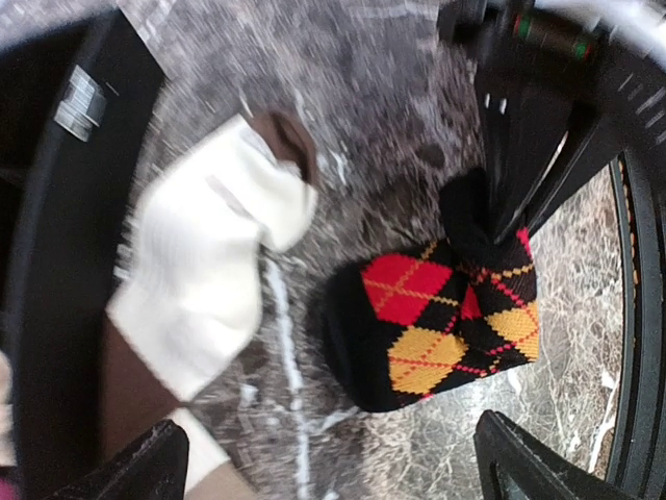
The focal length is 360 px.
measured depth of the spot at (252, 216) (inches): 7.3
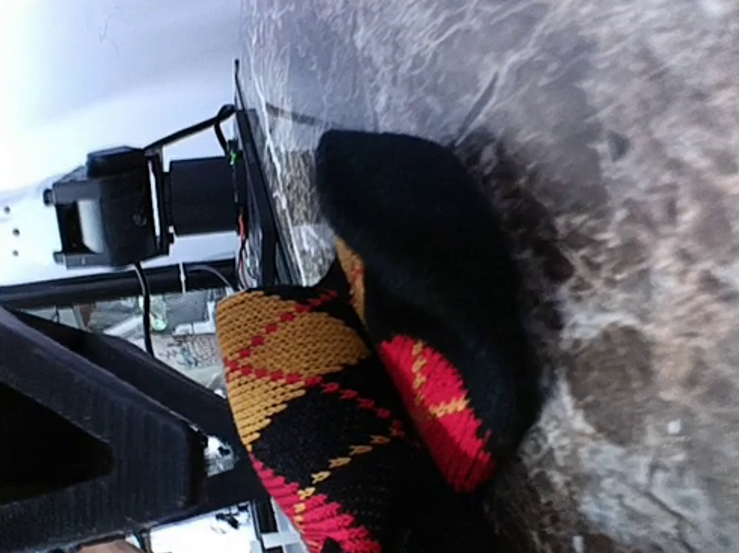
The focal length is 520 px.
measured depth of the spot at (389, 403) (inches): 3.6
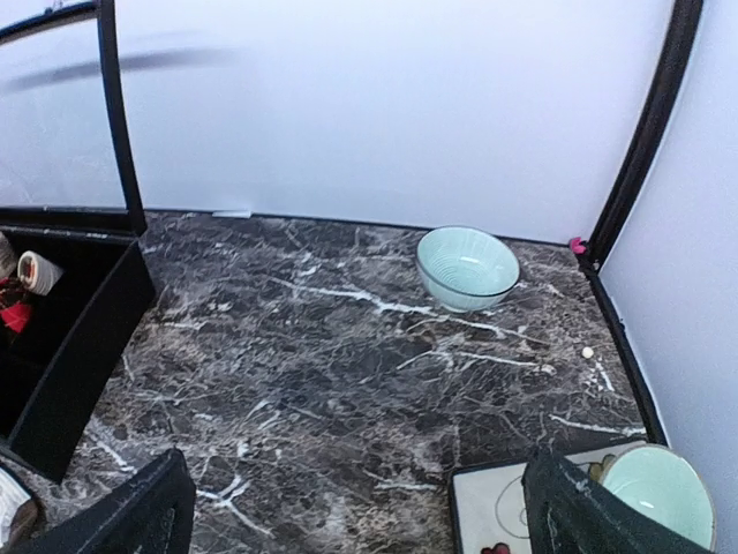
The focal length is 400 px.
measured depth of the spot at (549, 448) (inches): 12.1
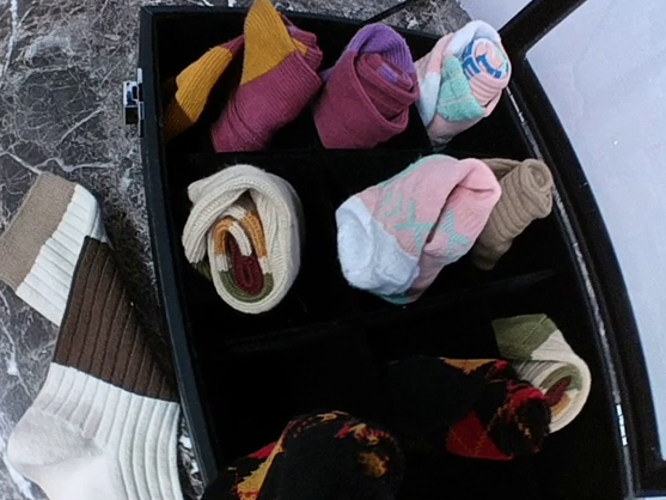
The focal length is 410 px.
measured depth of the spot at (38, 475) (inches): 5.4
